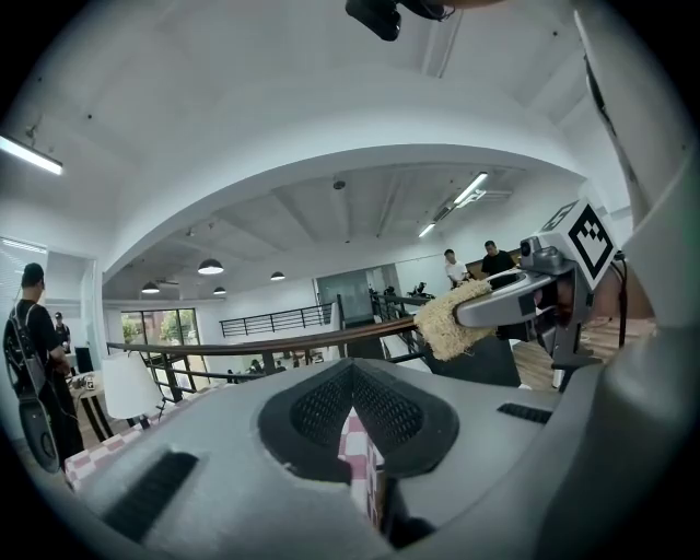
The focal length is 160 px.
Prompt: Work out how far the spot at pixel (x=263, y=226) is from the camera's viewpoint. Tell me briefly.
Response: Approximately 4.16 m.

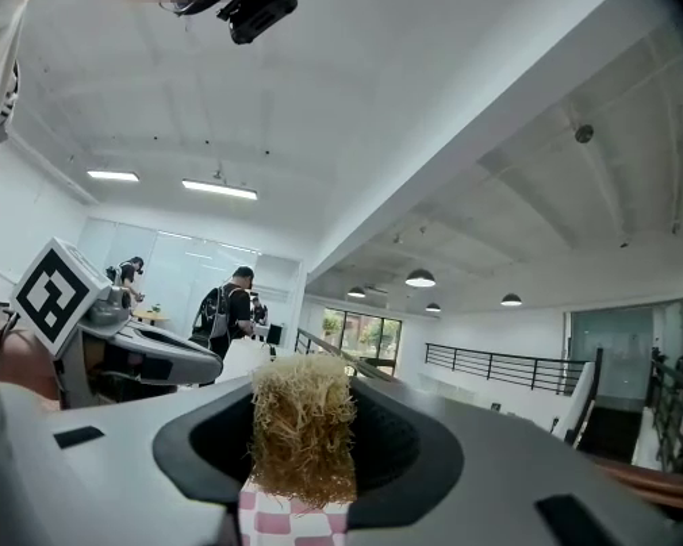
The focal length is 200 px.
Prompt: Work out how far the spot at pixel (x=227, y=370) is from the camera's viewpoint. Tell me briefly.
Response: Approximately 0.59 m.

